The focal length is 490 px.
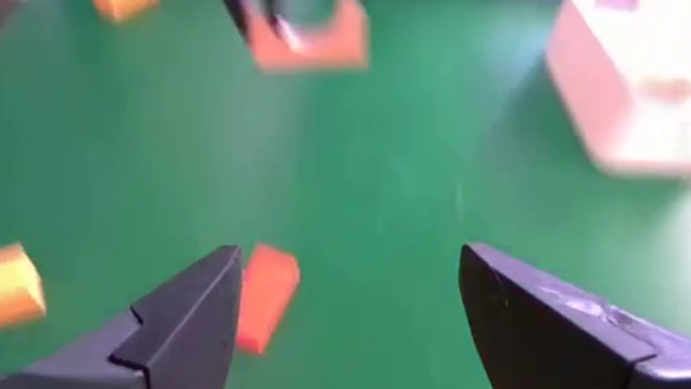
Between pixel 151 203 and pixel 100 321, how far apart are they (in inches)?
3.77

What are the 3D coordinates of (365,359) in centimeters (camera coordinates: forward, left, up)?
(31.5, -1.2, -10.4)

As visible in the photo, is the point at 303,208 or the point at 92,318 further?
the point at 303,208

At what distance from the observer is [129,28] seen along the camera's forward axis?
0.491 m

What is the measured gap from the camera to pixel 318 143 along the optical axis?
1.398 ft

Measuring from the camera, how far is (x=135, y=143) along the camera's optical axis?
15.64 inches

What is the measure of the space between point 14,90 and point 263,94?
0.221m

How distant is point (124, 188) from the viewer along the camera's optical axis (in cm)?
36.9

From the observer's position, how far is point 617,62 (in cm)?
42.0

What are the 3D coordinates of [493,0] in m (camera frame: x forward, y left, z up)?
(0.622, -0.184, 0.241)

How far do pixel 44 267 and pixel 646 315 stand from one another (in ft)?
1.389

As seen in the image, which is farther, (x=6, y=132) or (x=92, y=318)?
(x=6, y=132)

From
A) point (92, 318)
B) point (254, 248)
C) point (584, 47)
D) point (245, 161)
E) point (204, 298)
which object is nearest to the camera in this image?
point (204, 298)

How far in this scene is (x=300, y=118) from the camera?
1.450 ft

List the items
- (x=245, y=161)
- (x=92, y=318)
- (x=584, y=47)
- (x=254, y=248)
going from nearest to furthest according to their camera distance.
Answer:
(x=92, y=318), (x=254, y=248), (x=245, y=161), (x=584, y=47)

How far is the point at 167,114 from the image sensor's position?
1.388 ft

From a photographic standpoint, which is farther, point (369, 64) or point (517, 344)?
point (369, 64)

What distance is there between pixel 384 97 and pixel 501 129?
11.3 centimetres

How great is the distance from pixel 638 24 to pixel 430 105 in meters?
0.250

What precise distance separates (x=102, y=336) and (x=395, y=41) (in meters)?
0.514

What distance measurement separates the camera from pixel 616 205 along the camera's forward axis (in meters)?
0.430

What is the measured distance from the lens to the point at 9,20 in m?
0.475

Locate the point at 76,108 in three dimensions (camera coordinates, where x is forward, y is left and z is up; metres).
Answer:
(0.413, 0.234, 0.075)
